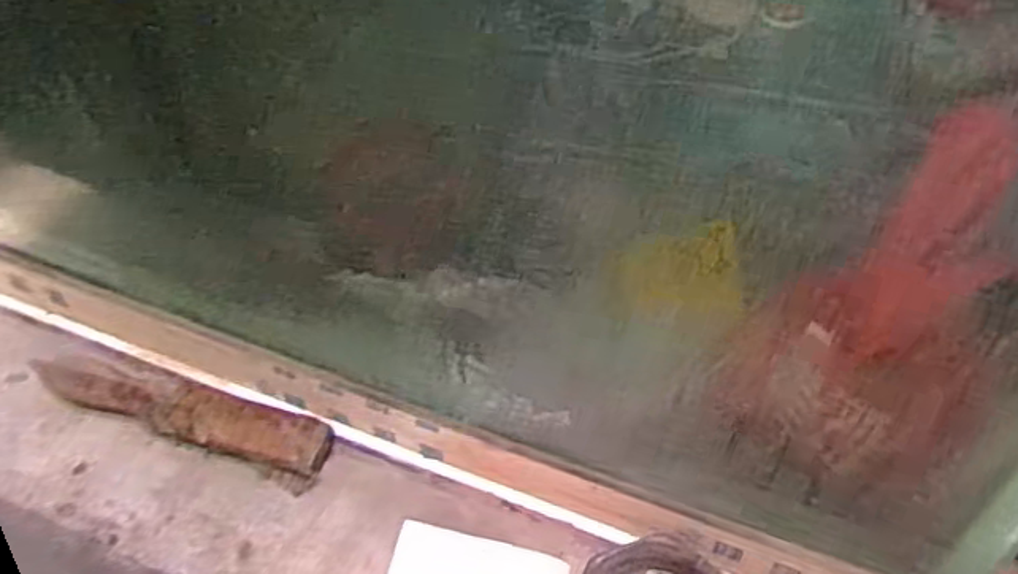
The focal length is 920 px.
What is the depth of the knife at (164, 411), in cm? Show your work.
Edge pixels: (31, 364), (329, 454)
True size parallel to the image plane ≈ 24.0 cm
Apparent size = √((329 - 31)² + (454 - 364)²) = 311 px
Distance from the camera = focal length · true size / apparent size = 920 · 24.0 / 311 = 71.0 cm
